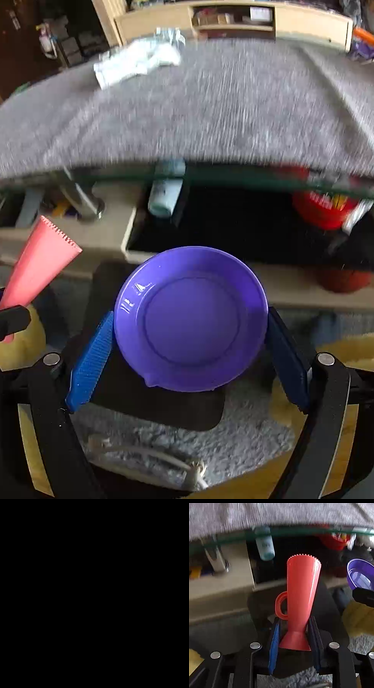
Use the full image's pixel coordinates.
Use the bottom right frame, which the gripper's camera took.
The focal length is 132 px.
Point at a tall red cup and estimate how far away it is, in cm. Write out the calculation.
Position in the image: (301, 595)
Endpoints: (290, 649), (301, 554)
Span in pixels = √((301 − 290)² + (649 − 554)²) = 96 px
Real span ≈ 8.8 cm
Distance from the camera = focal length × real span / span in pixels = 132 × 8.8 / 96 = 12.1 cm
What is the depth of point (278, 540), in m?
0.375
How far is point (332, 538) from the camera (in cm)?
37.9
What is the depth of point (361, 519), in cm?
23.3
